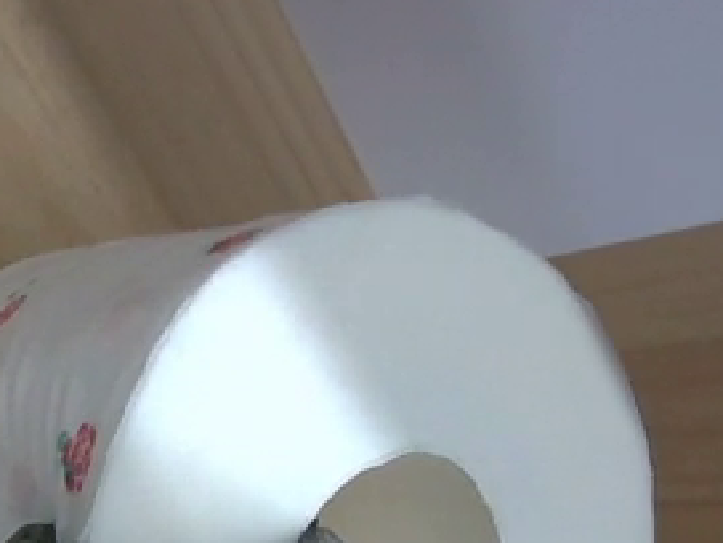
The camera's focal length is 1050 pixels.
Operator: Quick one: depth of the point at <439, 46> in centimetres?
Robot: That's 52.5 cm.
Operator: Find the real distance, not the image one, between the point at <439, 46> and the roll seen at <221, 419>. Use centimetres.
Robot: roughly 41.9 cm
Operator: For the point at <588, 166> and the point at <410, 262>, which is farther from the camera?
Robot: The point at <588, 166> lies farther out.
